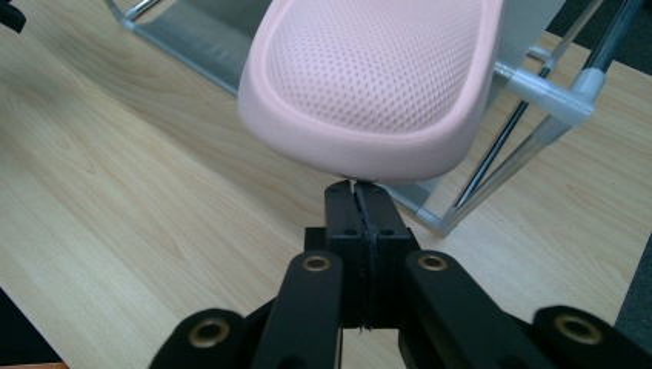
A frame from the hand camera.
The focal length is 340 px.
* **which nearer pixel column 309, row 43 or pixel column 645, row 156:** Pixel column 309, row 43.
* **3D distance between pixel column 174, row 249 and pixel column 402, row 165:** 0.281 m.
* **pixel column 174, row 249 camera depth:** 0.317 m.
* **closer to viewer pixel column 105, row 83 vs pixel column 466, row 182:** Pixel column 466, row 182.
* **point-to-point distance pixel column 82, row 246–pixel column 105, row 83:** 0.202 m.
* **lens-to-pixel column 402, row 165 distance:** 0.100 m.
